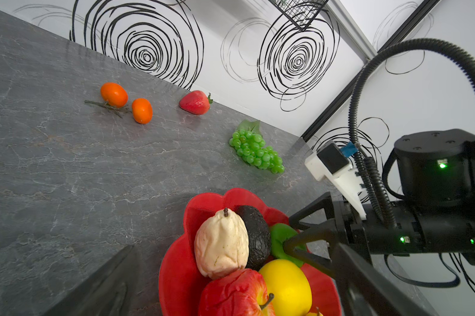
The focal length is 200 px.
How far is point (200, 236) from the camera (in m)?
0.233
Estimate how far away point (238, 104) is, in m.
0.759
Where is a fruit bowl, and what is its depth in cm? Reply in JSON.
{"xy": [183, 282], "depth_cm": 20.9}
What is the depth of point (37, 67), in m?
0.330
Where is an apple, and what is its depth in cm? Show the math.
Pixel: (234, 295)
Endpoints: (202, 292), (267, 292)
Apparent size = 267 - 202 = 65 px
Physical size ≈ 6.6 cm
Distance from the camera = focal length * physical size / apparent size = 200 * 6.6 / 65 = 20.3 cm
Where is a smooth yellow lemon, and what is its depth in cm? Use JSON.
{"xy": [286, 281], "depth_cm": 23.9}
